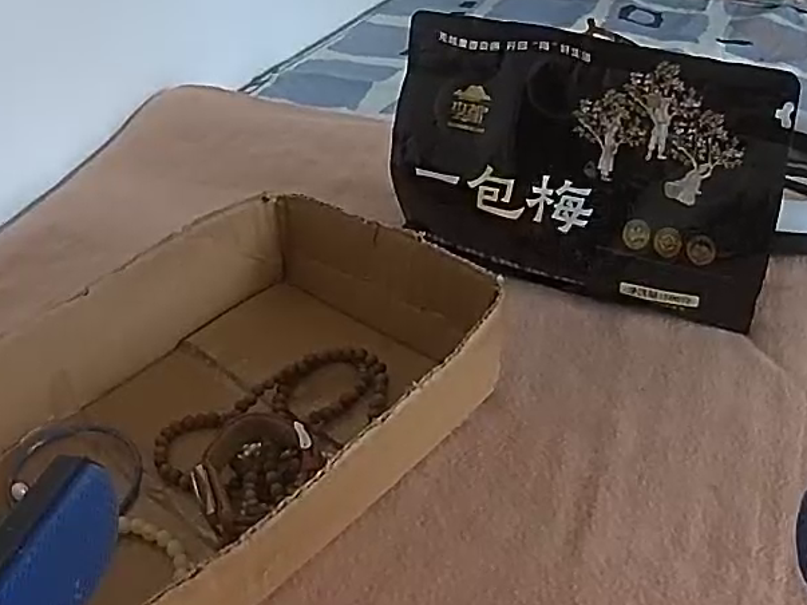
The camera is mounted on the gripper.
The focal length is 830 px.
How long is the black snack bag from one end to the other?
Approx. 9.2 in.
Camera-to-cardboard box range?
Approx. 18.9 in.
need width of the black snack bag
Approx. 5.8 in.
